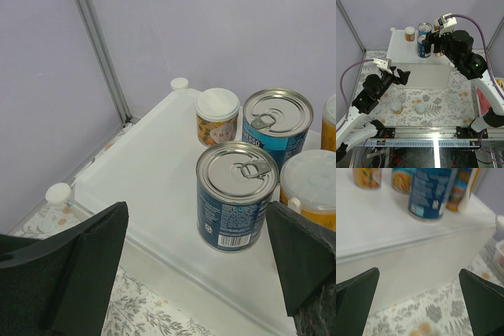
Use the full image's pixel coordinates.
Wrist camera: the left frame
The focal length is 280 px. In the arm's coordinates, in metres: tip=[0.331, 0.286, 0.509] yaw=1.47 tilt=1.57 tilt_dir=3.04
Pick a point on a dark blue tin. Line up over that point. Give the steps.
Dark blue tin: at (237, 197)
Where the gripper would land: (212, 303)
Offset right in the picture ≈ 0.031 m
Offset up in the picture ≈ 0.070 m
Picture right, in the arm's axes = (cos(yaw), sin(yaw)) = (cos(1.47), sin(1.47)) = (0.101, 0.995)
Picture up, in the arm's axes = (-sin(yaw), cos(yaw)) = (-0.995, 0.101)
Move = offset right × picture right + offset up × picture up = 0.031 × (0.101, 0.995) + 0.070 × (-0.995, 0.101) = (-0.067, 0.038) m
Target = tip + move = (0.331, 0.286) + (-0.067, 0.038) = (0.264, 0.324) m
Length of the move = √((-0.067)² + 0.038²) = 0.077 m
Lined up to begin with (within 0.02 m)? 0.077 ≥ 0.02, so no
